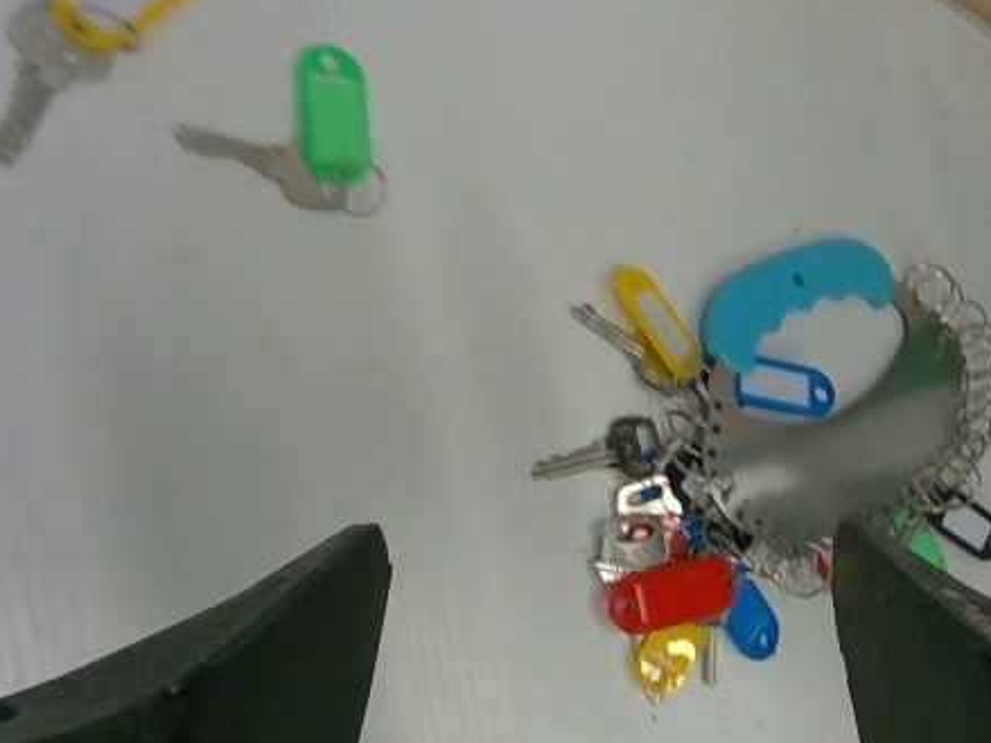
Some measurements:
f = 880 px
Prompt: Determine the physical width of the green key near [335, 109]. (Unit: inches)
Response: 0.9 inches

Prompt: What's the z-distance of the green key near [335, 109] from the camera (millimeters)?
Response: 284 millimeters

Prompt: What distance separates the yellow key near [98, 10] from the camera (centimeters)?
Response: 25.4 centimeters

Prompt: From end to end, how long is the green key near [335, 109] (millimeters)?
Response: 48 millimeters

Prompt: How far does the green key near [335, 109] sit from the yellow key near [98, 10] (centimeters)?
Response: 7.0 centimeters

